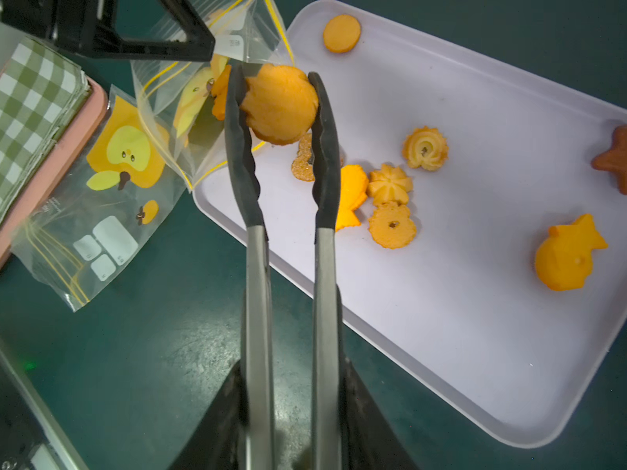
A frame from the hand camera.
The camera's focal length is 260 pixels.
Is the orange fish @ <565, 257> situated to the left of the gripper? True or false?
false
Find the round orange cookie @ <281, 103> in the image. Is the orange fish @ <565, 257> to the right or left of it?
right
quick depth q: does the round orange cookie @ <281, 103> need to go farther from the cam or closer to the cam to get to the orange fish @ <565, 257>?
farther
To get to the round orange cookie @ <281, 103>, does the orange fish @ <565, 257> need to travel up or down in the frame?
up
